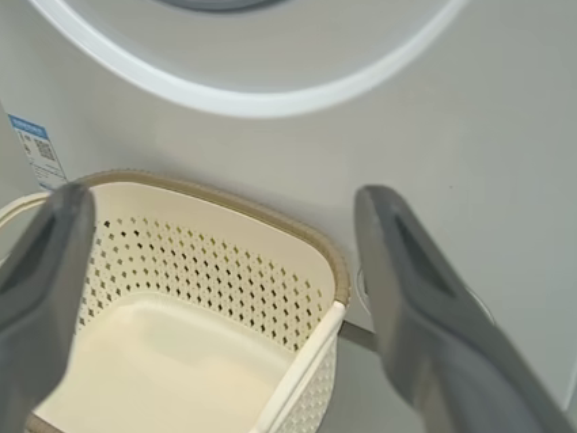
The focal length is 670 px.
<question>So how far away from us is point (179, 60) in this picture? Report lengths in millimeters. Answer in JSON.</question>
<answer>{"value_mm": 499}</answer>
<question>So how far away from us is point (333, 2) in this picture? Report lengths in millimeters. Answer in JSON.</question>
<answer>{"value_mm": 423}</answer>
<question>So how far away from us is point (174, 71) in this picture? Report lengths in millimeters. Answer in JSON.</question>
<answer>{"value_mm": 505}</answer>
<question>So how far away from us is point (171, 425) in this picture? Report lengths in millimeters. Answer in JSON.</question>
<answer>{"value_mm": 544}</answer>
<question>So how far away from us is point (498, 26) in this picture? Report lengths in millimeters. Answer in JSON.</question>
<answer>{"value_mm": 363}</answer>
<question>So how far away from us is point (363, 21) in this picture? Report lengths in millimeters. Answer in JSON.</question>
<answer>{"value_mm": 417}</answer>
